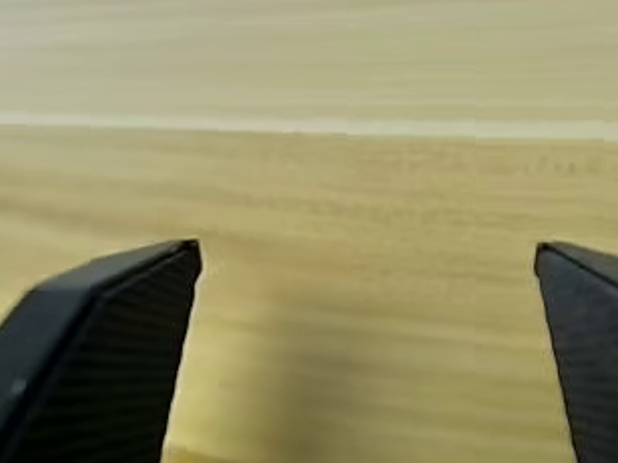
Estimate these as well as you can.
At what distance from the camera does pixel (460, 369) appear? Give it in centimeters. 10.8 centimeters
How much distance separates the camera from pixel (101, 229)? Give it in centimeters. 16.0 centimeters
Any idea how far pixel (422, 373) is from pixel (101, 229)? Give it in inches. 3.6 inches
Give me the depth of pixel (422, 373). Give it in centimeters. 11.0 centimeters
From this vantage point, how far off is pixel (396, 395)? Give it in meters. 0.109 meters
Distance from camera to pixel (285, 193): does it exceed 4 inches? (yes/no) yes
